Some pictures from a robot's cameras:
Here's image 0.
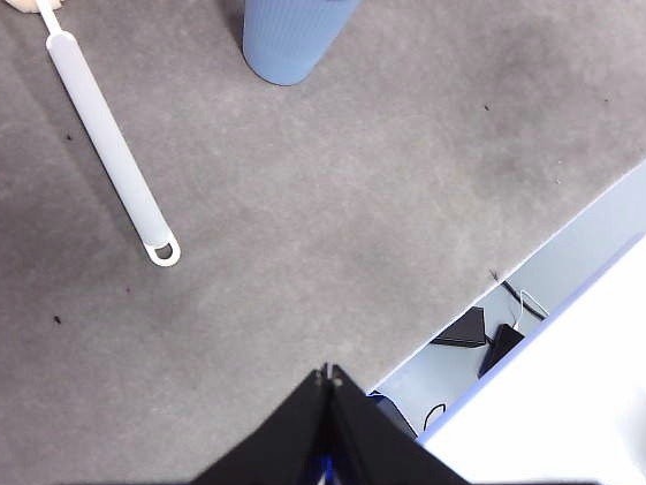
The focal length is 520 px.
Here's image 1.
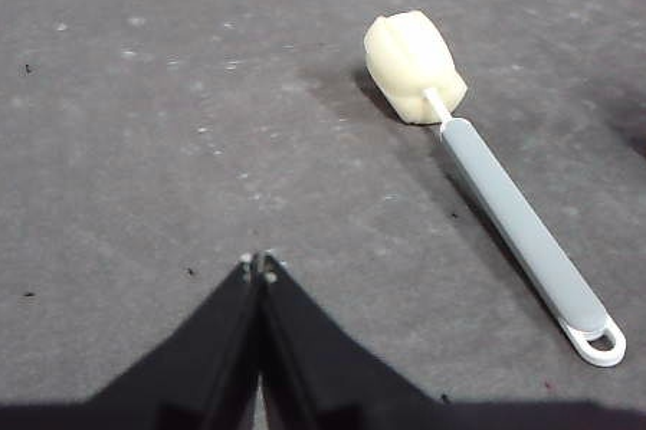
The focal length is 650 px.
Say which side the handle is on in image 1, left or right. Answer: Right.
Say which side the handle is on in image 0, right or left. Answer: Left.
